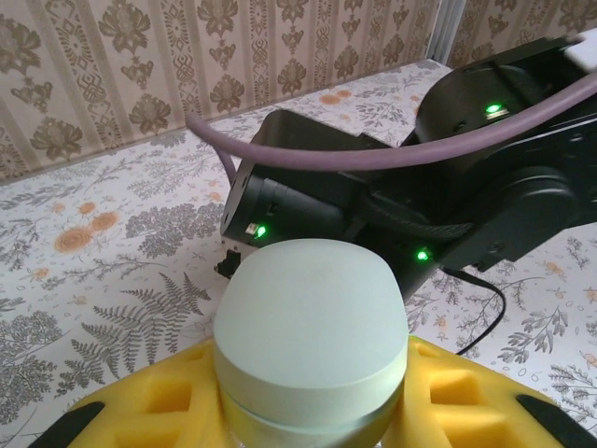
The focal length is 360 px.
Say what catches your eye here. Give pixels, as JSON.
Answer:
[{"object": "purple cable", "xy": [373, 154]}]

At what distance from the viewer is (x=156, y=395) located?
0.068 metres

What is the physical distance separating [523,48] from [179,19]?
52.4 centimetres

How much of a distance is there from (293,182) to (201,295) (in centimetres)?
27.4

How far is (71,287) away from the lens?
0.394 m

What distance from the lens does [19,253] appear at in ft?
1.387

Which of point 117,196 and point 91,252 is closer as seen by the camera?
point 91,252

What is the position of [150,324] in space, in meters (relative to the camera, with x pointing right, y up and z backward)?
(-0.154, -0.101, -0.368)

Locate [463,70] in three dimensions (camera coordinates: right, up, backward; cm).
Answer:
(7.9, 7.5, -17.6)

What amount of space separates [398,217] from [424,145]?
40 mm

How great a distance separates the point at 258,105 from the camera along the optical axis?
0.703 meters

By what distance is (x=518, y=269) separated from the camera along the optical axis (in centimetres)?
43.7

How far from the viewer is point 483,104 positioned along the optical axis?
15.3cm

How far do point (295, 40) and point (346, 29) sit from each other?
0.124 meters

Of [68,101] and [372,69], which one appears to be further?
[372,69]

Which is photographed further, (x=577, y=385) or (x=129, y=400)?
(x=577, y=385)

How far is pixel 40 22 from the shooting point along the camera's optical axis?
1.496ft

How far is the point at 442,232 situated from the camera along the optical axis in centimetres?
15.5
